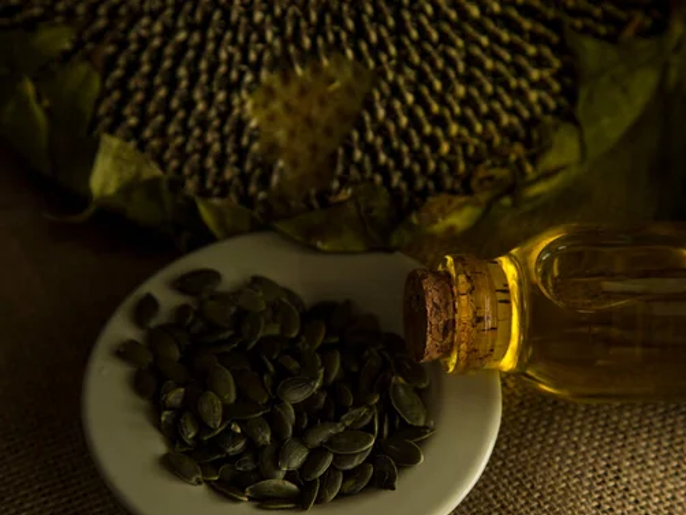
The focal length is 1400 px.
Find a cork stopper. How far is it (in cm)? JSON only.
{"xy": [428, 314], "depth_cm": 39.9}
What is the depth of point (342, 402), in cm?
42.5
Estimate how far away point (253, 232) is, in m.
0.47
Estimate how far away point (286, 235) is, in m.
0.47
